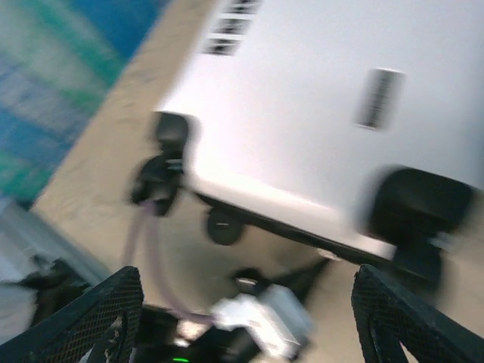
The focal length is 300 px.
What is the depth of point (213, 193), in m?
0.292
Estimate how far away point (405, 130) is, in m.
0.224
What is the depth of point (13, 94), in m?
0.572
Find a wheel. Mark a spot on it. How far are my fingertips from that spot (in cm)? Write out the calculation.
Where the fingertips would meet: at (246, 280), depth ≈ 9.6 cm
Wheel: at (224, 228), depth ≈ 42.4 cm
Forward = object depth − fingertip depth = 42.4 − 9.6 = 32.8 cm
Right of the fingertips ≈ -2.7 cm
Down from the fingertips ≈ 3.7 cm
Total distance = √(forward² + right² + down²) = √(32.8² + (-2.7)² + 3.7²) = 33.1 cm
